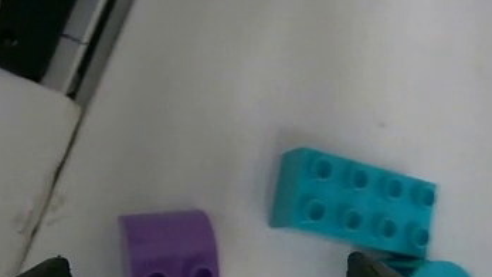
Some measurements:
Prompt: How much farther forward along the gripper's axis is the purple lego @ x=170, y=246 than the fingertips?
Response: approximately 3.1 centimetres

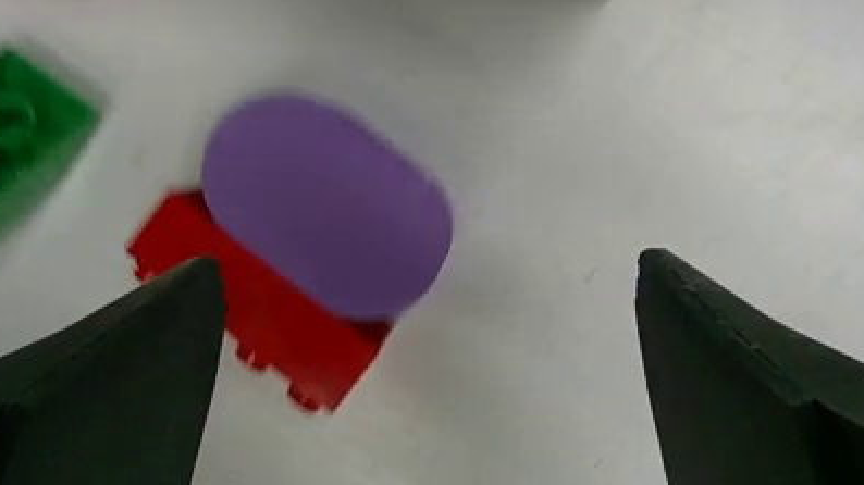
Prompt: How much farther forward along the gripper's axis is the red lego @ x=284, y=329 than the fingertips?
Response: approximately 2.0 centimetres

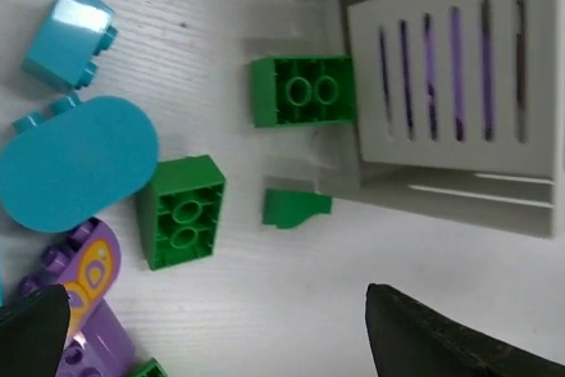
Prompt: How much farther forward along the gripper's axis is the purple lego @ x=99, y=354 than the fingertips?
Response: approximately 1.7 centimetres

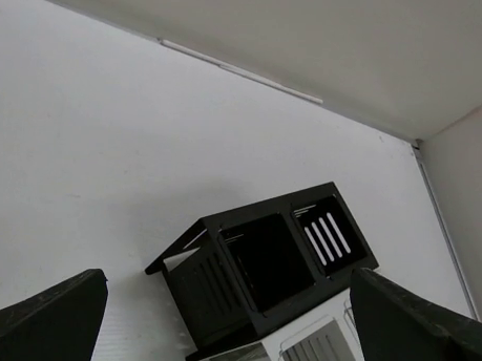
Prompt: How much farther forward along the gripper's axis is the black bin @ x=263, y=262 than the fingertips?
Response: approximately 16.1 centimetres

